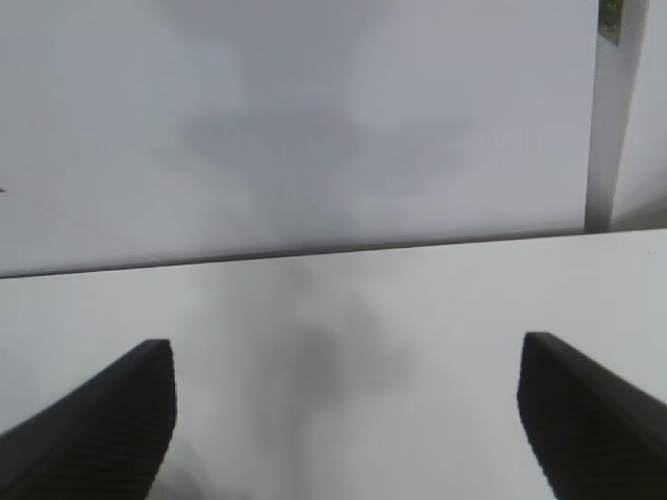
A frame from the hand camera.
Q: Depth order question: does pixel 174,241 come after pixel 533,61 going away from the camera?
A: Yes.
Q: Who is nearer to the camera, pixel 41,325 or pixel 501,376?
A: pixel 501,376
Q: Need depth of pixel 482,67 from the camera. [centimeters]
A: 37.2
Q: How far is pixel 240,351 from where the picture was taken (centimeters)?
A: 48.7
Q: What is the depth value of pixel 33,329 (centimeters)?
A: 55.3
